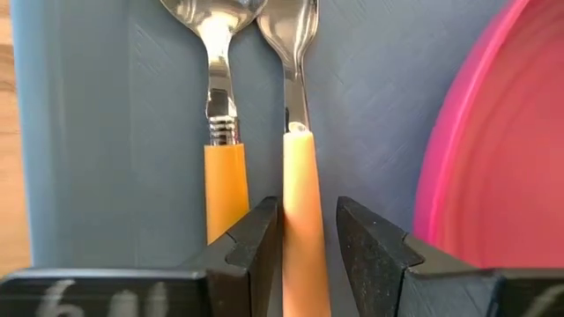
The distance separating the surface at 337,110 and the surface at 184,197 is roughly 0.068 m.
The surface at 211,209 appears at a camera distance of 0.094 m.
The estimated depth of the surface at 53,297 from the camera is 0.036 m.
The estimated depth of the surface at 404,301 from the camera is 0.059 m.
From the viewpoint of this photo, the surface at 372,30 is 0.114 m away.
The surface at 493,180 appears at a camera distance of 0.130 m.
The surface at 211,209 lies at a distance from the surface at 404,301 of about 0.062 m.
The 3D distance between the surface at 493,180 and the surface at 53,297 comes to 0.157 m.
